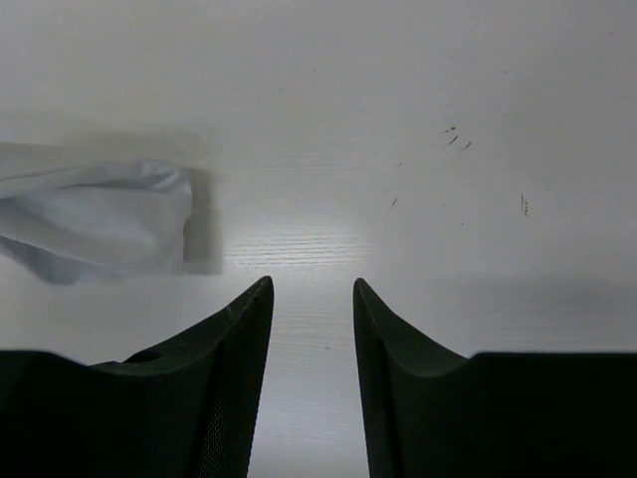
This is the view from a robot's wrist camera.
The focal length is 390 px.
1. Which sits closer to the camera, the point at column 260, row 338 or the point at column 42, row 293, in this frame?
point at column 260, row 338
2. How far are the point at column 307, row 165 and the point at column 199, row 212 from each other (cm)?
13.2
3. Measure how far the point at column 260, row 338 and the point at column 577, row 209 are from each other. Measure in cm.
33.3
